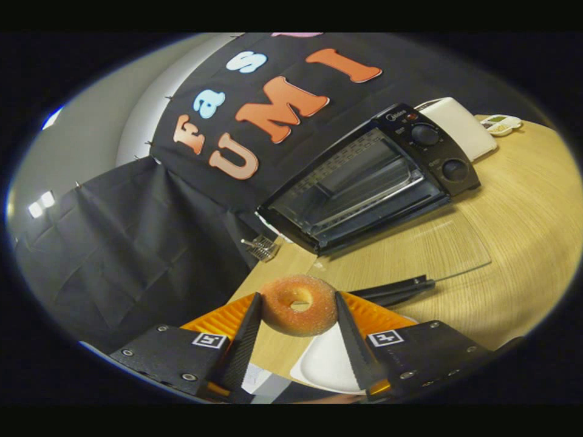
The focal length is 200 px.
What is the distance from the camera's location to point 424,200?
10.46 inches

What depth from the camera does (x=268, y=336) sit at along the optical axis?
1.109ft

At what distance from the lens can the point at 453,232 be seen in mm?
198

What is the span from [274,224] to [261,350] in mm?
317

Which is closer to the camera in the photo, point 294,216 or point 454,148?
point 454,148

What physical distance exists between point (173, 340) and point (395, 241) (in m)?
0.331

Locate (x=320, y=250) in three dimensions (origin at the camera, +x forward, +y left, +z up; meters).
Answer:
(0.446, -0.067, -0.087)

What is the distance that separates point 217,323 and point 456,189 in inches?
13.82

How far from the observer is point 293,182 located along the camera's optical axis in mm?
342

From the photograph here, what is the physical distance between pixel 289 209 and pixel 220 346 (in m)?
0.386

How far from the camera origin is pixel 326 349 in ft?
0.660

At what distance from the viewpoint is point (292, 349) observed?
259 millimetres

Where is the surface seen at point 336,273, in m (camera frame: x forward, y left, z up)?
(0.363, -0.088, -0.124)

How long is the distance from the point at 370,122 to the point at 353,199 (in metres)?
0.208

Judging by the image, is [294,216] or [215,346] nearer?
[215,346]

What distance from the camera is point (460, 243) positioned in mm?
176

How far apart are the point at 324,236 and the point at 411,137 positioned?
30.0 centimetres

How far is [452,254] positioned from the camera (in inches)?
7.00

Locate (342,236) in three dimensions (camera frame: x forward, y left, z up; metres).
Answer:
(0.406, -0.109, -0.044)

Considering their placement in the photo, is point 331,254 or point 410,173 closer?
point 410,173

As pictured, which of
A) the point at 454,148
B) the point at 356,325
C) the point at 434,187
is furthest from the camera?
the point at 434,187

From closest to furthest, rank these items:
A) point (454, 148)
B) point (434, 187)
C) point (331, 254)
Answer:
point (454, 148) → point (434, 187) → point (331, 254)

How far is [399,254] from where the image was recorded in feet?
0.865
